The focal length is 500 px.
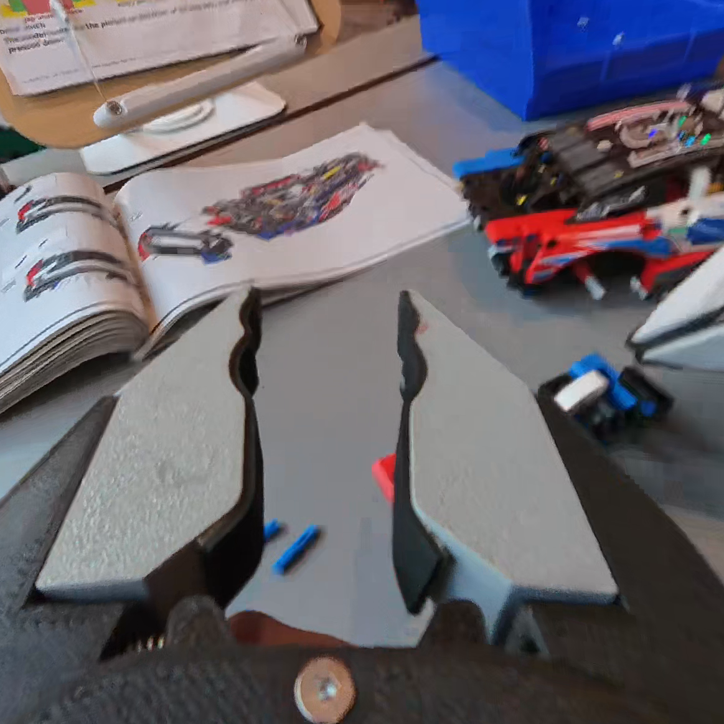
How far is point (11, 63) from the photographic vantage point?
36.3cm

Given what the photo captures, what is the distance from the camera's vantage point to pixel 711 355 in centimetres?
17.1

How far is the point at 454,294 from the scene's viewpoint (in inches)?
12.30

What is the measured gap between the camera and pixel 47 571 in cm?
6.3

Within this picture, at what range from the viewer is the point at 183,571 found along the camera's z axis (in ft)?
0.21

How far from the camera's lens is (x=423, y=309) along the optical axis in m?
0.12

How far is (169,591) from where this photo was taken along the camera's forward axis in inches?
2.52

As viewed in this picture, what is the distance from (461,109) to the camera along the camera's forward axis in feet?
1.61

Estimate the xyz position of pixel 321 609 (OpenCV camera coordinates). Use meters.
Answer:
(-0.017, 0.096, 0.200)

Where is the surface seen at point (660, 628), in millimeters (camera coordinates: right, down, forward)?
(34, 31, 63)

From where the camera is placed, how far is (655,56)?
42.6 cm

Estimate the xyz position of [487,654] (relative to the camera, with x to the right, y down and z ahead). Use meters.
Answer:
(0.013, 0.030, 0.055)
